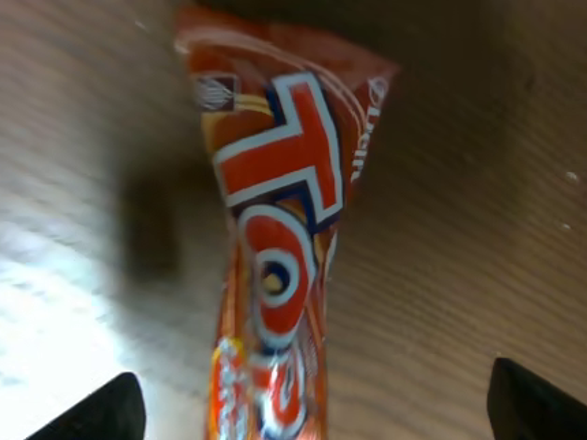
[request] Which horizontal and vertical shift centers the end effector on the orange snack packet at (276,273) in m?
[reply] 0.006 m to the left; 0.025 m up
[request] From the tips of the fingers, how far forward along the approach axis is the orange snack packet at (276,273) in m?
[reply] 0.014 m
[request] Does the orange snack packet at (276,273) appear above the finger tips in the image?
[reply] yes
